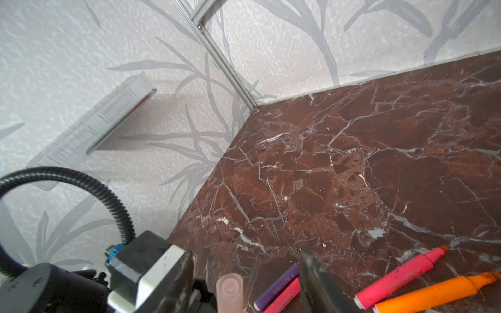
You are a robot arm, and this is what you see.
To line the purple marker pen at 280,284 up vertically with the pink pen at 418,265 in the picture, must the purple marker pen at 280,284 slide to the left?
no

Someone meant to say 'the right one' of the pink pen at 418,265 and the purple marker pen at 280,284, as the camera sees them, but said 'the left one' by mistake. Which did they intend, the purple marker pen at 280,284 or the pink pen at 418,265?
the pink pen

